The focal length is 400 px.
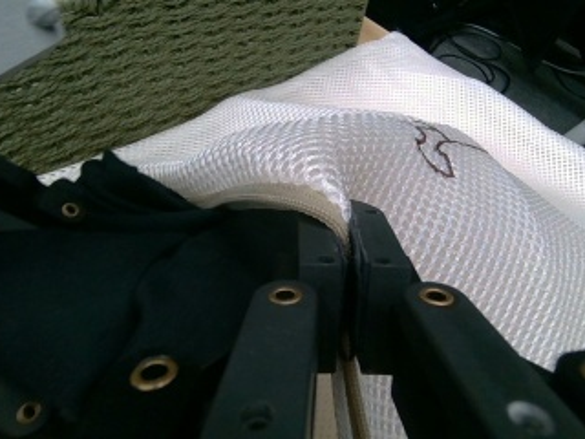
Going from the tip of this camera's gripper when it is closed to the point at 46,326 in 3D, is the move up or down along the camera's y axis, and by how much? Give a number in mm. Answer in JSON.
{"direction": "down", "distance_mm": 23}

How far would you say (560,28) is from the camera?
1340 millimetres

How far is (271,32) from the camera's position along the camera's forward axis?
0.315 meters

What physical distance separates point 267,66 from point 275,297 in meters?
0.300

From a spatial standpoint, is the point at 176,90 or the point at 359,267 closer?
the point at 359,267

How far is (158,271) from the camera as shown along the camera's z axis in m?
0.103

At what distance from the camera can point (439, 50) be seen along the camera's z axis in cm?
157.5

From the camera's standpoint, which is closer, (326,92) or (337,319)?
(337,319)

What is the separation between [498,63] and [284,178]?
5.842 ft

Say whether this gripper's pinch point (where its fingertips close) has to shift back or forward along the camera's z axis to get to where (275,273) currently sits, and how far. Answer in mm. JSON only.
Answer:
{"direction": "back", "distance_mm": 23}

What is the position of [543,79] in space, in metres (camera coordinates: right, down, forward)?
(1.003, -0.558, 1.547)

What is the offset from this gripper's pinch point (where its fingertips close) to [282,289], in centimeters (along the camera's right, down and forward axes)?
(-1.4, 0.7, -3.7)

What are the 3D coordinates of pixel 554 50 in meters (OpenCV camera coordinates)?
(1.095, -0.706, 1.617)

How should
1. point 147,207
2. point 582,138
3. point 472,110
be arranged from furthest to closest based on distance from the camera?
point 582,138 → point 472,110 → point 147,207

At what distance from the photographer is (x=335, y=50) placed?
0.382 meters

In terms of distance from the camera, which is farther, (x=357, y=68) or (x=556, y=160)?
(x=357, y=68)

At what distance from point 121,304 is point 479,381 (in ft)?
0.256

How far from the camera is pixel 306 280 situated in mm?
83

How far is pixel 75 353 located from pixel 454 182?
6.32 inches

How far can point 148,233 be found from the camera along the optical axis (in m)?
0.124

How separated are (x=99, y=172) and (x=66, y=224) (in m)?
0.034

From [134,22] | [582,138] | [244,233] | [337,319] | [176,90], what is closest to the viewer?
[337,319]

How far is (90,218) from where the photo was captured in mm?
137

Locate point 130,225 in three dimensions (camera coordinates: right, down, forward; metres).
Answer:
(-0.052, 0.002, 0.129)

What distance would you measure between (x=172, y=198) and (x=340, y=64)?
279 mm

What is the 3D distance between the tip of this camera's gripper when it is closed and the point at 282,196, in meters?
0.023

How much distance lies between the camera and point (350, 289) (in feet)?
0.305
